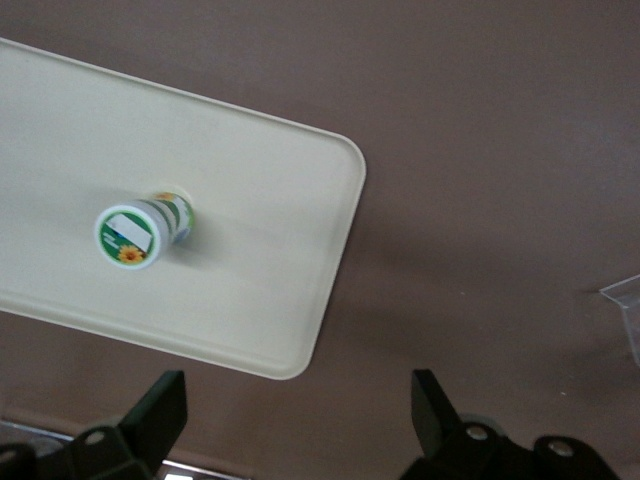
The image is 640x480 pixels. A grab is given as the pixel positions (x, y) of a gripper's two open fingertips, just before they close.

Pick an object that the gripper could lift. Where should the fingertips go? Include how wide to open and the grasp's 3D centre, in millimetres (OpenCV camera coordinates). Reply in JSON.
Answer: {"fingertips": [[120, 190], [167, 267]], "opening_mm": 76, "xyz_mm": [-156, -9, 333]}

